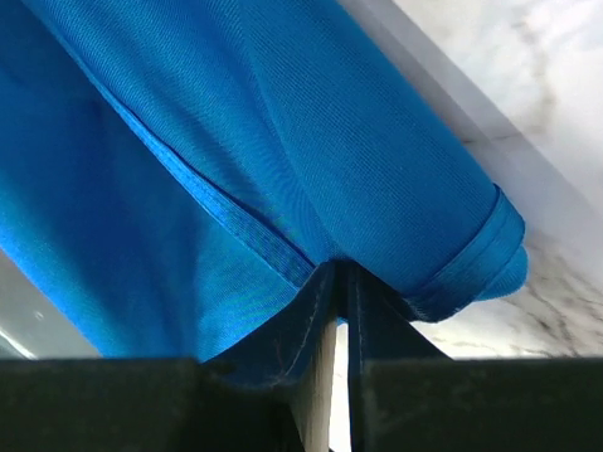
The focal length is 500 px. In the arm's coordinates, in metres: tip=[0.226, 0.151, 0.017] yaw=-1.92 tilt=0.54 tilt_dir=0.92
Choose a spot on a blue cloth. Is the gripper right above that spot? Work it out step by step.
Blue cloth: at (185, 131)
Where the gripper would land: (354, 260)
Error right in the image ≈ -0.037 m
Error up in the image ≈ 0.046 m
Image right, in the arm's axes = (cos(yaw), sin(yaw)) = (cos(-1.92), sin(-1.92)) = (-0.342, -0.940)
Image up, in the arm's axes = (-sin(yaw), cos(yaw)) = (0.940, -0.342)
Move = error right * image right + error up * image up = -0.037 * (-0.342, -0.940) + 0.046 * (0.940, -0.342) = (0.056, 0.019) m
Goal = tip + move = (0.226, 0.151) + (0.056, 0.019) = (0.282, 0.170) m
Distance to move = sqrt(0.056^2 + 0.019^2) = 0.059 m
Lined up (within 0.02 m)? 0.059 >= 0.02, so no
